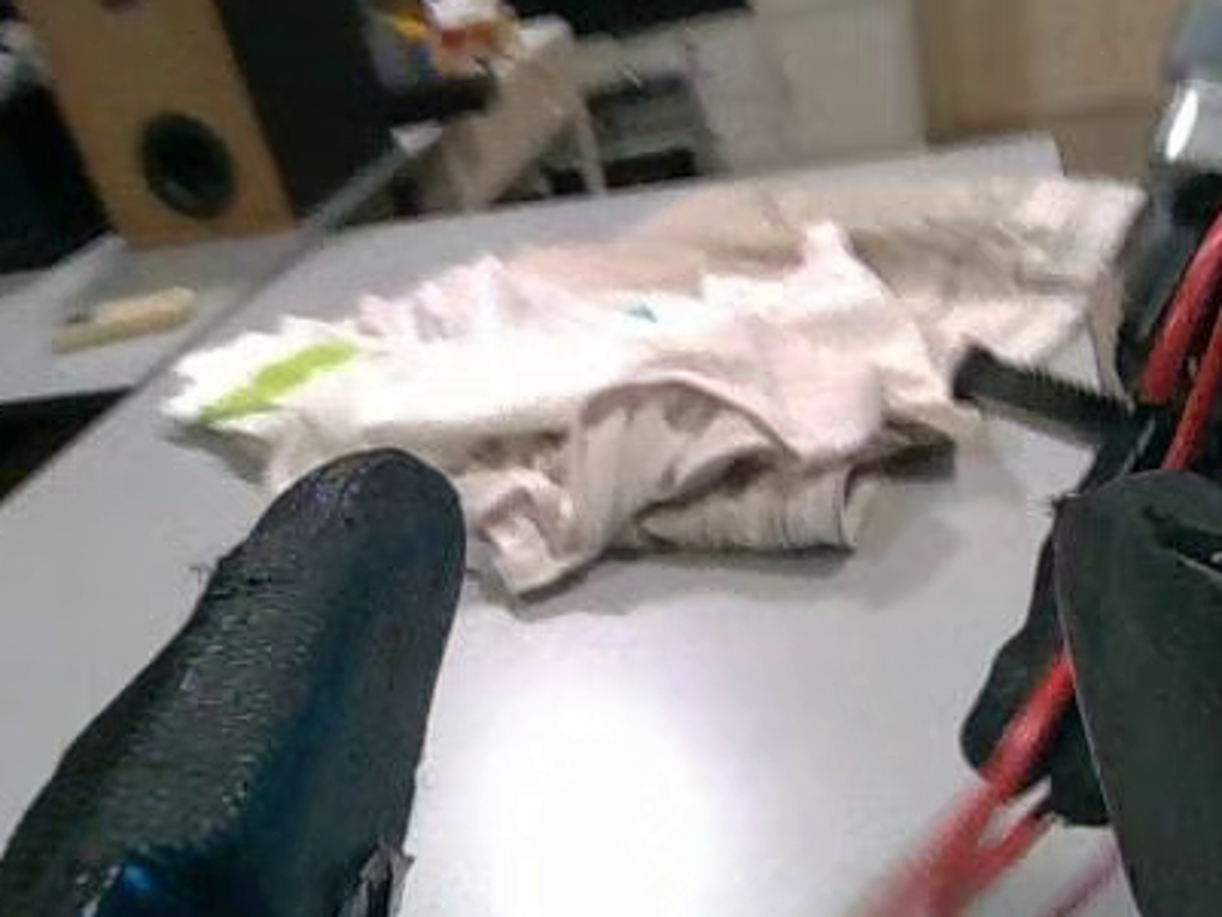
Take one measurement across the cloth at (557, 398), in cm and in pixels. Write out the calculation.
Physical size ≈ 51.8 cm
Opposite edges: (241, 444), (1077, 325)
Apparent size = √((1077 − 241)² + (444 − 325)²) = 844 px
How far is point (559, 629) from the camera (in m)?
0.58
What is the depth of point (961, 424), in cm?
63.2
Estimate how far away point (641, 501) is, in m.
0.60
